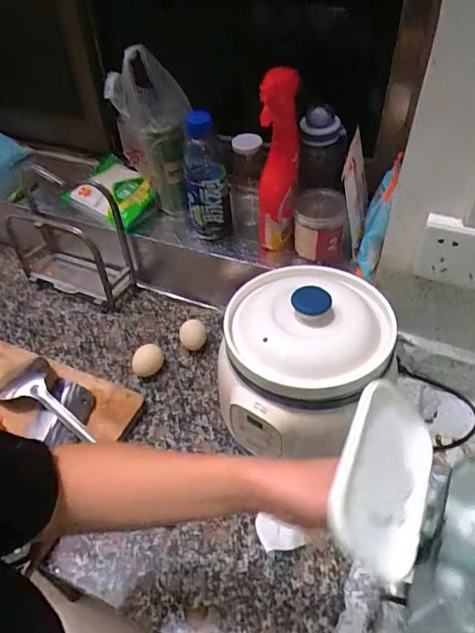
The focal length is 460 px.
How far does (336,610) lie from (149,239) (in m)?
0.62

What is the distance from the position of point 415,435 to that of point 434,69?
0.36 meters

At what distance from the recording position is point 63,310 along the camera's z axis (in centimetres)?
88.2

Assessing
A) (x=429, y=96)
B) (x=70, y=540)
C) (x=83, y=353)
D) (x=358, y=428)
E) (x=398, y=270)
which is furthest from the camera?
(x=83, y=353)

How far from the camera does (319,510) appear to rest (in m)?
0.32

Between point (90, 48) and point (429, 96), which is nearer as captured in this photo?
point (429, 96)

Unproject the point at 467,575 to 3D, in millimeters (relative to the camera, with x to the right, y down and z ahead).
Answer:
(173, 195, 348)

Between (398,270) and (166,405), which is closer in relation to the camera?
(398,270)

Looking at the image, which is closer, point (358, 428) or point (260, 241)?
point (358, 428)

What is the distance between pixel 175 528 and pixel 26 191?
691mm

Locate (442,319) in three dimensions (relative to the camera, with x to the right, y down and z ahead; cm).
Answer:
(30.2, 0.5, 68.2)

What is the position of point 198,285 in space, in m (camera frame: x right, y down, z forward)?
(-0.074, -0.059, 0.877)

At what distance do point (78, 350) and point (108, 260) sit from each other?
19.2 cm

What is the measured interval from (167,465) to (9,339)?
574 mm

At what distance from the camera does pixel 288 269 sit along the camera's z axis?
25.34 inches

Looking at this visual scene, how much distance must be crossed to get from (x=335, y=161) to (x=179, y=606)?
2.084 feet

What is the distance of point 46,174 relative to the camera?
2.658ft

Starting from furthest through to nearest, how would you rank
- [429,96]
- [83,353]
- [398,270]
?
[83,353]
[398,270]
[429,96]

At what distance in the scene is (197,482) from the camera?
0.37 meters

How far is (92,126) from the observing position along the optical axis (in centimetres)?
100.3

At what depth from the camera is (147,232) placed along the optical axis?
84.7 centimetres

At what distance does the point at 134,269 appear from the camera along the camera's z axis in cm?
89.6

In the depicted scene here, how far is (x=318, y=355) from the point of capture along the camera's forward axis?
0.54 m
